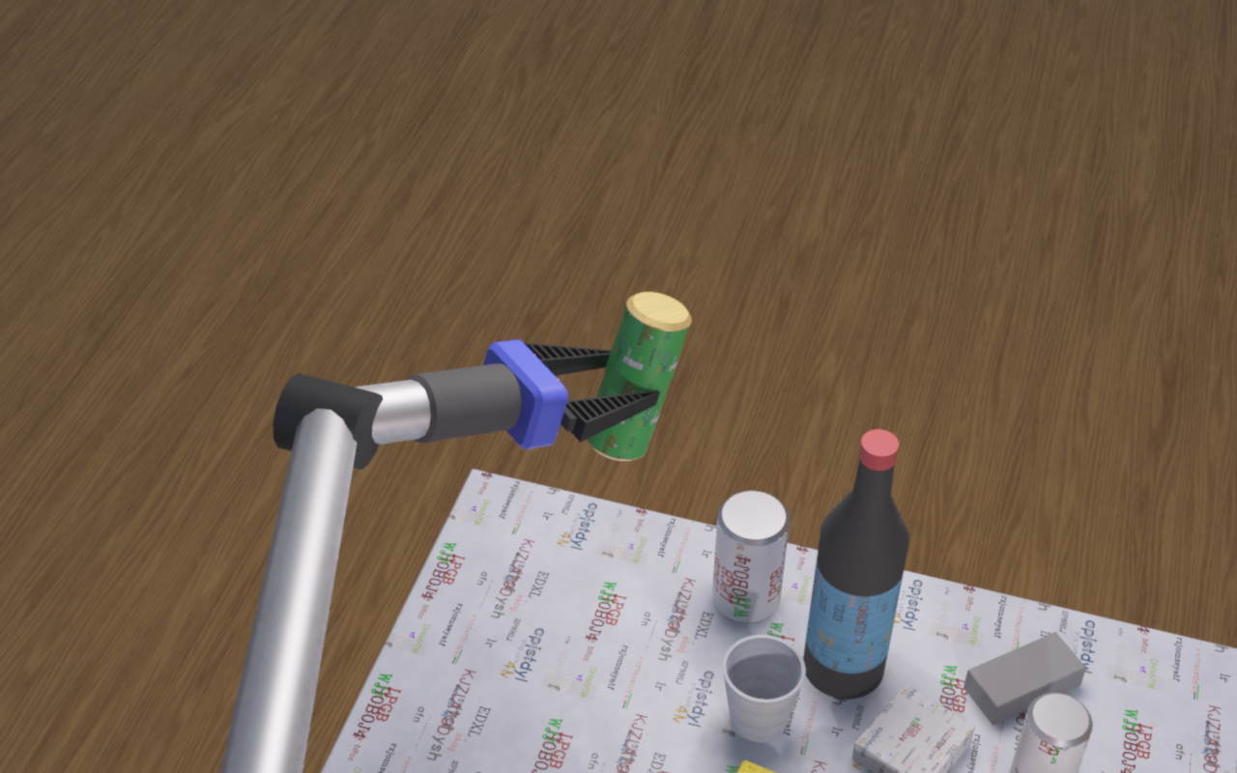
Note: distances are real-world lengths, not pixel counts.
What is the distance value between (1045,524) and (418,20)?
1.96 m

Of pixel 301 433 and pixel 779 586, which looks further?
pixel 779 586

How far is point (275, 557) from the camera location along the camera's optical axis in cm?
106.3

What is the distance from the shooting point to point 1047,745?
141.0cm

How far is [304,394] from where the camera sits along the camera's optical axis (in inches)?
47.66

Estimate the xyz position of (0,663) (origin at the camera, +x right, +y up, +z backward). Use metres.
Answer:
(-0.981, -0.440, -2.764)

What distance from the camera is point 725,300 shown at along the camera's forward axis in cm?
339.3

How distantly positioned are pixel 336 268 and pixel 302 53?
768mm

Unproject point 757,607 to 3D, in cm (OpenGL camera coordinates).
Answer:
(13.0, -20.7, -163.4)

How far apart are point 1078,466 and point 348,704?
1.34 metres

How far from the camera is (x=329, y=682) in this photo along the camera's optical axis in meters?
2.74

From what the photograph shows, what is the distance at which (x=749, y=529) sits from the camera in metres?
1.58

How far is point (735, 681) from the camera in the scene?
61.52 inches

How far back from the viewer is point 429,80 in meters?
3.91

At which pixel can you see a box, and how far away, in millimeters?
[913,736], 1533 millimeters

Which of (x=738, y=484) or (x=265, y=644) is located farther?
(x=738, y=484)

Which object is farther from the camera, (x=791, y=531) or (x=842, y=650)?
(x=791, y=531)

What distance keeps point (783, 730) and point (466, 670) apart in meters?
0.30
